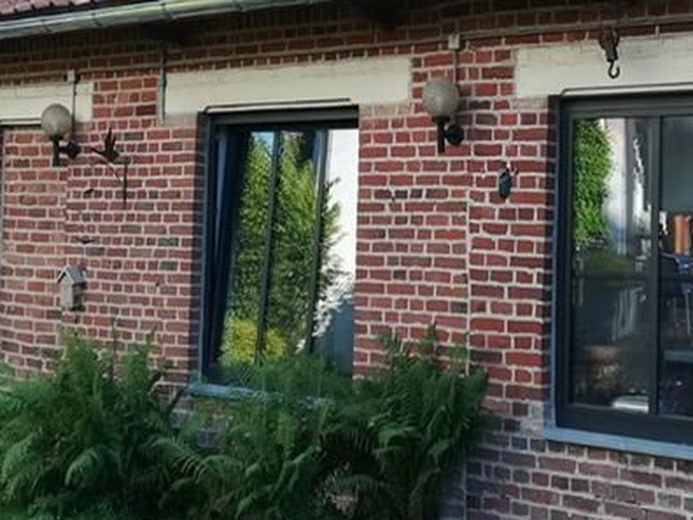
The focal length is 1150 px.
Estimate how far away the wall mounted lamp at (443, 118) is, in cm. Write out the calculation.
Endpoints: (435, 77), (455, 146)
Actual size ~ 36.6 cm
Size in the image = sqrt((455 - 435)**2 + (146 - 77)**2) = 72 px
Distance = focal length * actual size / size in the image = 1150 * 36.6 / 72 = 584.6 cm
